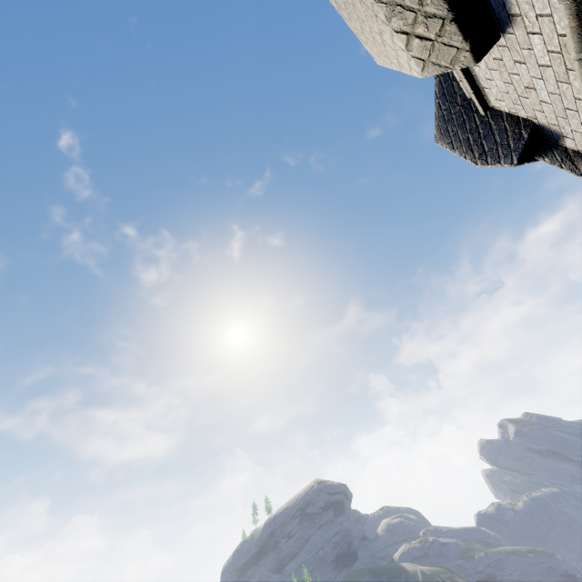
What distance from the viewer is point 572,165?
356 centimetres

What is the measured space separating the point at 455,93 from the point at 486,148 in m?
1.12

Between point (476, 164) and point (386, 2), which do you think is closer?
point (386, 2)

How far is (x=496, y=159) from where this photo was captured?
14.0 feet

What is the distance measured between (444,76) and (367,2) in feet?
8.52

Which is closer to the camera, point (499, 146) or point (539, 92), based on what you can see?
point (539, 92)

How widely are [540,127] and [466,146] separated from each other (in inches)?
44.9

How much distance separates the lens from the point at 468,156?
4.73 metres

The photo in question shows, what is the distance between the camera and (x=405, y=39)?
3135 mm

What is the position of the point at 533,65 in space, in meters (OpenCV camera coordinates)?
(2.39, -2.22, 2.87)

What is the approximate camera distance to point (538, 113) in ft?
11.3

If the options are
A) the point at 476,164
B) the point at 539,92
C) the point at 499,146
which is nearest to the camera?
the point at 539,92

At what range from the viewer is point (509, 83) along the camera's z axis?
337 cm

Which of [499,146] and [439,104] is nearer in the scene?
[499,146]

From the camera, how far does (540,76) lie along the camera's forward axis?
292 cm

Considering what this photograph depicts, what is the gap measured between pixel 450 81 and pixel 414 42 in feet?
7.05

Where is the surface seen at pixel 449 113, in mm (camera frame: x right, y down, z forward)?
(2661, -2981, 4879)

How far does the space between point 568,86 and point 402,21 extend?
1.71 metres

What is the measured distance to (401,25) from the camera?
2.99m

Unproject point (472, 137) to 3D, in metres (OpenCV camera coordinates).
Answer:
(2.85, -2.41, 4.57)

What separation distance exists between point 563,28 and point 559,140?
1.73 metres

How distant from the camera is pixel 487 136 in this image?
4305 millimetres

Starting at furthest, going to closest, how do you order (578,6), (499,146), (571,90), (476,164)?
(476,164), (499,146), (571,90), (578,6)
